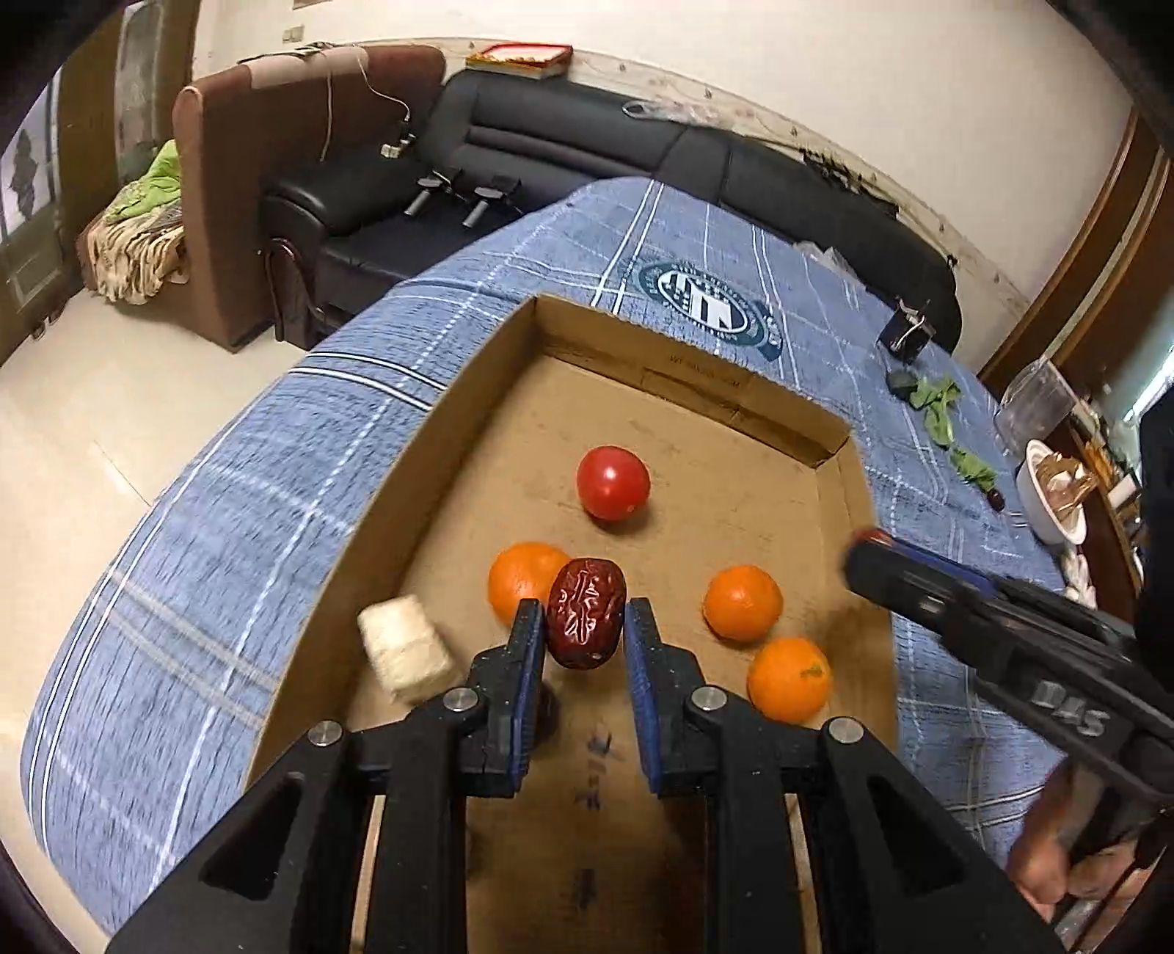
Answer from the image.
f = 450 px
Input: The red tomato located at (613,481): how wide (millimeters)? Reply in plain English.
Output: To fit around the red tomato located at (613,481), the fingers should spread 29 mm.
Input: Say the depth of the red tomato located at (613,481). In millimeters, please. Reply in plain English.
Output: The red tomato located at (613,481) has a depth from the camera of 177 mm.
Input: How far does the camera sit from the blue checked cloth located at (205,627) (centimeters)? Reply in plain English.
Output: Seen from the camera, the blue checked cloth located at (205,627) lies at a depth of 11.5 cm.
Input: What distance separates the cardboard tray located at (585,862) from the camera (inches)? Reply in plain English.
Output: The depth of the cardboard tray located at (585,862) is 4.4 in.
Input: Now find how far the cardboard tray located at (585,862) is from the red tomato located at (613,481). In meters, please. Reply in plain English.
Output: A string stretched from the red tomato located at (613,481) to the cardboard tray located at (585,862) would measure 0.142 m.
